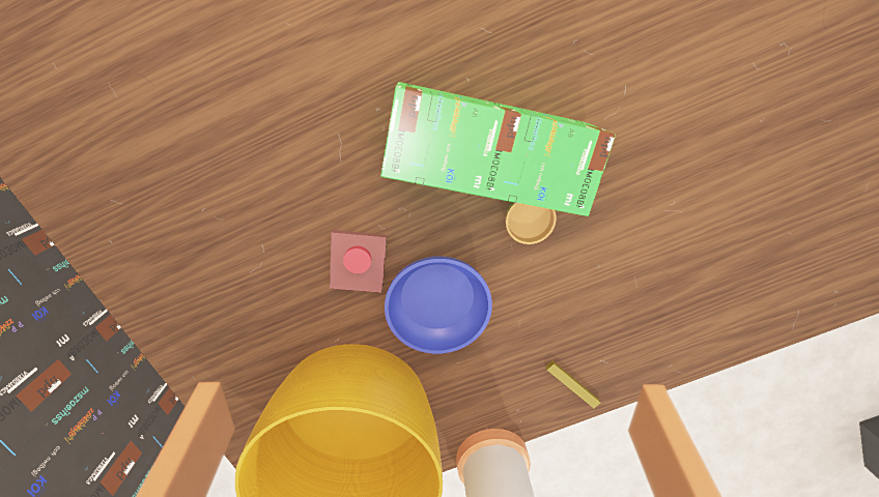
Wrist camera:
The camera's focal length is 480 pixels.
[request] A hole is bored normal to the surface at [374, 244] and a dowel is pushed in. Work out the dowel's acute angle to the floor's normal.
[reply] Roughly 0°
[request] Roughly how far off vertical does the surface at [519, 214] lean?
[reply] Roughly 90°
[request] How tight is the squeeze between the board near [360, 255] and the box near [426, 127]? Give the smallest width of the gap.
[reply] Roughly 7.6 cm
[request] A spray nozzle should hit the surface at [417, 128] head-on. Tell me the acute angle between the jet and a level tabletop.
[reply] Roughly 90°
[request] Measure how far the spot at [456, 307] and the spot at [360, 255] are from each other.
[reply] Roughly 11.8 cm
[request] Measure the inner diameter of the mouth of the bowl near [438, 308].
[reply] Roughly 10.1 cm
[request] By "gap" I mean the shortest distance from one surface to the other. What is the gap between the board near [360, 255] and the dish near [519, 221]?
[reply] Roughly 12.0 cm
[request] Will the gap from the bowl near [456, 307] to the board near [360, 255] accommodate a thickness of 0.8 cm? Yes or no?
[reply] Yes
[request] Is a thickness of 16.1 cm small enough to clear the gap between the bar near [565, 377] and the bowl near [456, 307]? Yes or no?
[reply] No
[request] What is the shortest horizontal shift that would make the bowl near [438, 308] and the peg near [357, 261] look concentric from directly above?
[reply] Roughly 9.3 cm
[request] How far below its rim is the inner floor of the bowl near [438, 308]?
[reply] Roughly 2.3 cm
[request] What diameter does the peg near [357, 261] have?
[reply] Roughly 2.7 cm
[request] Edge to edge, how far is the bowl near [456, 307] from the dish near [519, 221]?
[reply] Roughly 4.9 cm
